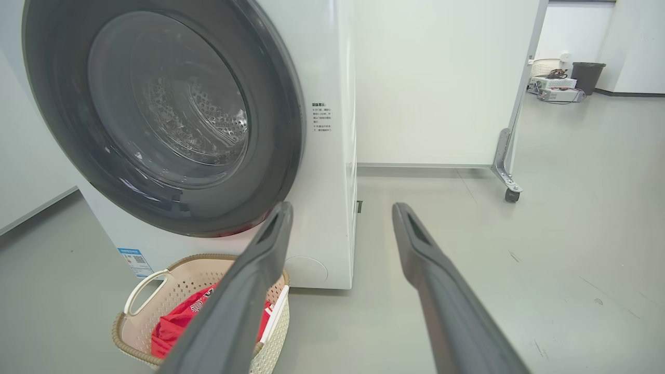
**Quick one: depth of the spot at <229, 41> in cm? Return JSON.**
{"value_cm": 32.0}

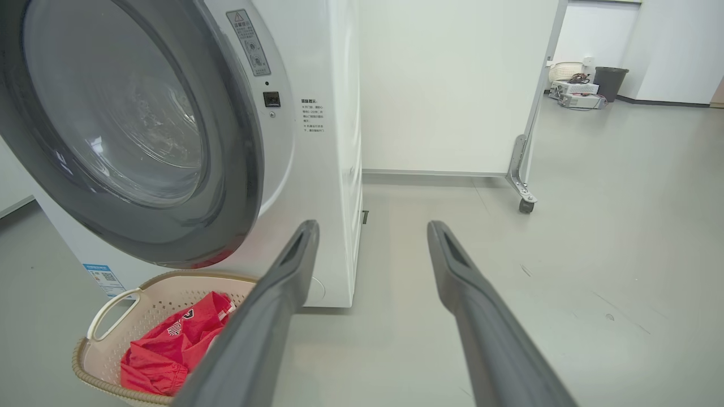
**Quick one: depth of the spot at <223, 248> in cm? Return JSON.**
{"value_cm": 38.6}

